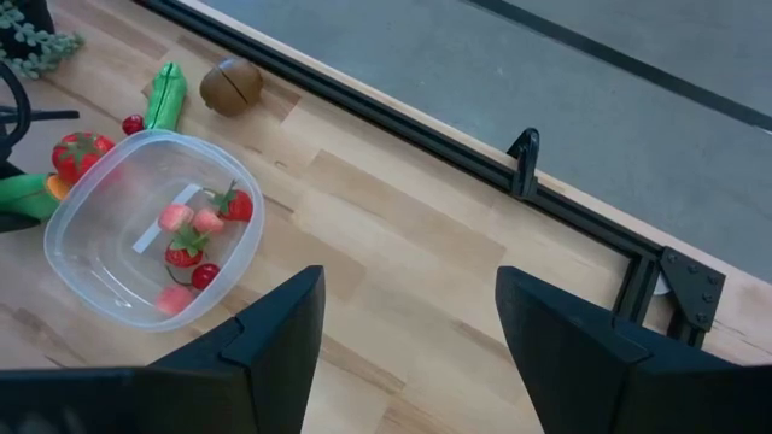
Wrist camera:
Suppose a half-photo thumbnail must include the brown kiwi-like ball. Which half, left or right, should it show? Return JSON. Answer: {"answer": "left"}
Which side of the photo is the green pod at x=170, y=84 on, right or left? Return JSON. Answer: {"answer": "left"}
